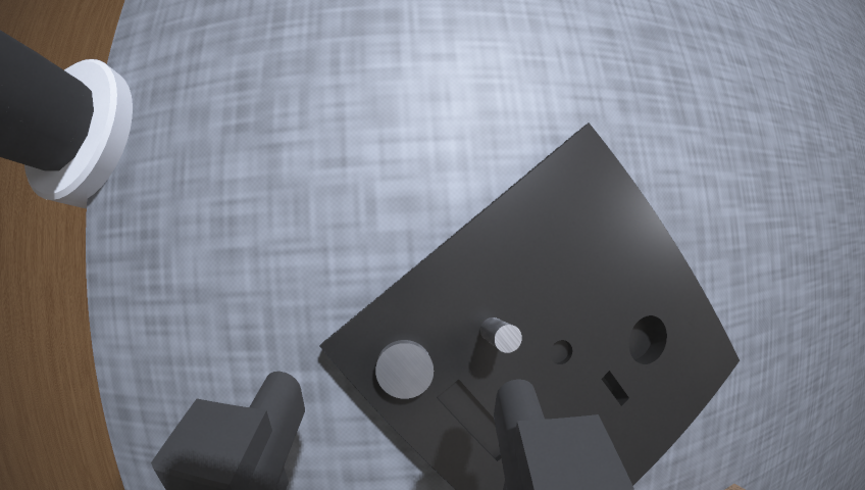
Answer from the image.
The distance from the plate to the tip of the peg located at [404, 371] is 0.8 cm.
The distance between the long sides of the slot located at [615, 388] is 0.6 cm.
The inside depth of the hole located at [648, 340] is 1.3 cm.
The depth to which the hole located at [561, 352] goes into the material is 0.4 cm.
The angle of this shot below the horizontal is 83 degrees.
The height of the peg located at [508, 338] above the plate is 2.6 cm.
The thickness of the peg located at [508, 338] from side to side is 1.1 cm.
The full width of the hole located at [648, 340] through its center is 2.6 cm.
